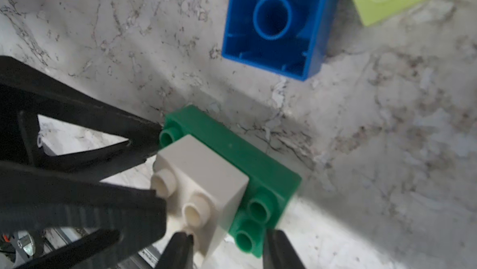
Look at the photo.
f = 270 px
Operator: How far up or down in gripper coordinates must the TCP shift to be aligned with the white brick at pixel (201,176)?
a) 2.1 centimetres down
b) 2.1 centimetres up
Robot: b)
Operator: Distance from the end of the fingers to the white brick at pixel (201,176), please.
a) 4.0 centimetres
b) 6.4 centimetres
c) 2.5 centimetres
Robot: c)
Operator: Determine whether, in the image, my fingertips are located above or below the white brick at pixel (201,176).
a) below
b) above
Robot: a)
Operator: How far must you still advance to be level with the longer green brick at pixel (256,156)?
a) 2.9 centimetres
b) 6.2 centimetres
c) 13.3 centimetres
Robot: a)
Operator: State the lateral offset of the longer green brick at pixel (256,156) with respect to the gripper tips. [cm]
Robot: 1.4 centimetres right
